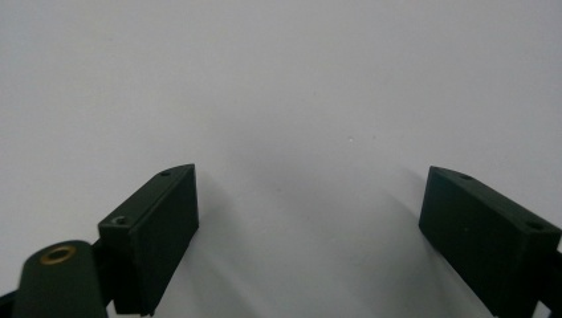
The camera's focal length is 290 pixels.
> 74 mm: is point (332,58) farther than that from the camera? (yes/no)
yes
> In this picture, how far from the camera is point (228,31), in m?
about 0.156 m
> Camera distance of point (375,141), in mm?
about 139 mm
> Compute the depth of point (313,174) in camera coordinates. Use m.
about 0.137 m
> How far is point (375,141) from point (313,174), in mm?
about 34 mm
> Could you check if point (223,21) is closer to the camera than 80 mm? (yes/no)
no
